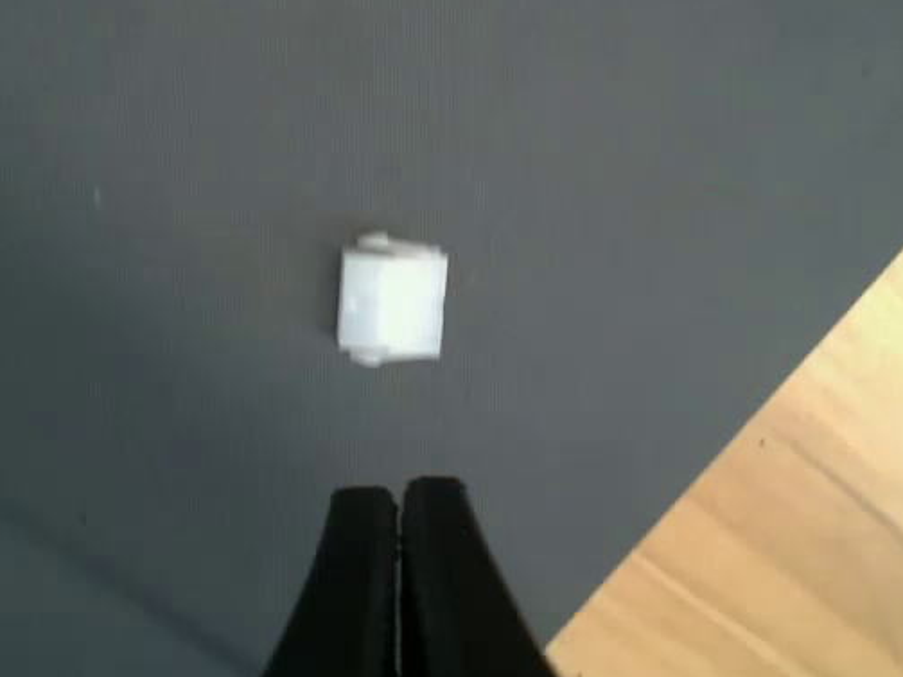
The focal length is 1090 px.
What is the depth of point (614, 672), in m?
0.29
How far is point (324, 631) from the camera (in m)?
0.13
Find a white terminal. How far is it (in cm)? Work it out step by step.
Pixel: (390, 320)
Endpoints: (388, 361), (396, 241)
Span in the image = √((396 - 388)² + (361 - 241)²) = 120 px
True span ≈ 2.9 cm
Depth = focal length · true span / span in the image = 1090 · 2.9 / 120 = 26.3 cm
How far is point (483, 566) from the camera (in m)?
0.15
